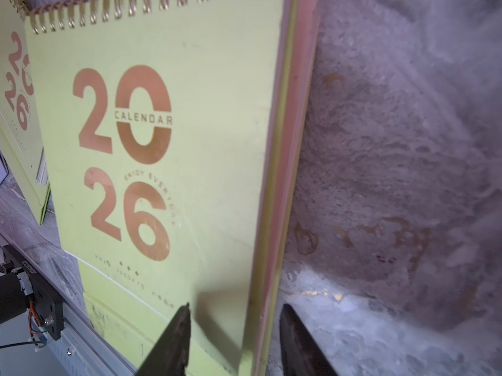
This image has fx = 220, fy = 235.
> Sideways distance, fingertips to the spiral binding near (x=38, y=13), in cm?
10.3 centimetres left or so.
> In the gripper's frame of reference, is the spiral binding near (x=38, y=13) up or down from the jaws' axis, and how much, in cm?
You'd move 11.3 centimetres up.
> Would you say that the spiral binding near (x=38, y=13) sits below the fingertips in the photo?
No.
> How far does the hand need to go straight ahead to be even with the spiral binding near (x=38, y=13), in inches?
3.1 inches.
